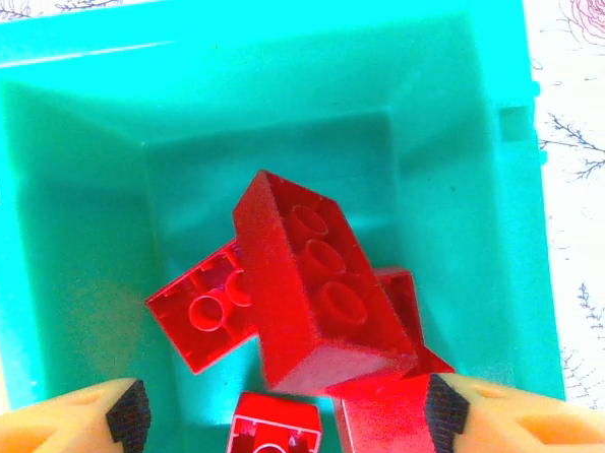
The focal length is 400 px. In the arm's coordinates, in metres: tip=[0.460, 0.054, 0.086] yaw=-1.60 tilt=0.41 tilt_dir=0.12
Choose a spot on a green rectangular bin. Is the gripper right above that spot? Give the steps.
Green rectangular bin: pixel (118, 127)
Spot straight below the gripper: (296, 326)
Error right in the image ≈ -0.058 m
Error up in the image ≈ 0.075 m
Image right, in the arm's axes = (cos(yaw), sin(yaw)) = (cos(-1.60), sin(-1.60)) = (-0.029, -1.000)
Image up, in the arm's axes = (-sin(yaw), cos(yaw)) = (1.000, -0.029)
Move = error right * image right + error up * image up = -0.058 * (-0.029, -1.000) + 0.075 * (1.000, -0.029) = (0.077, 0.056) m
Goal = tip + move = (0.460, 0.054) + (0.077, 0.056) = (0.537, 0.110) m
Length of the move = sqrt(0.077^2 + 0.056^2) = 0.095 m
Lined up (within 0.02 m)? 0.095 >= 0.02, so no
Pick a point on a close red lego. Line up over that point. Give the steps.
Close red lego: pixel (274, 444)
Spot straight below the gripper: (296, 326)
Error right in the image ≈ -0.008 m
Error up in the image ≈ -0.037 m
Image right, in the arm's axes = (cos(yaw), sin(yaw)) = (cos(-1.60), sin(-1.60)) = (-0.029, -1.000)
Image up, in the arm's axes = (-sin(yaw), cos(yaw)) = (1.000, -0.029)
Move = error right * image right + error up * image up = -0.008 * (-0.029, -1.000) + (-0.037) * (1.000, -0.029) = (-0.037, 0.009) m
Goal = tip + move = (0.460, 0.054) + (-0.037, 0.009) = (0.423, 0.063) m
Length of the move = sqrt((-0.037)^2 + 0.009^2) = 0.038 m
Already lined up (within 0.02 m)? 0.038 >= 0.02, so no
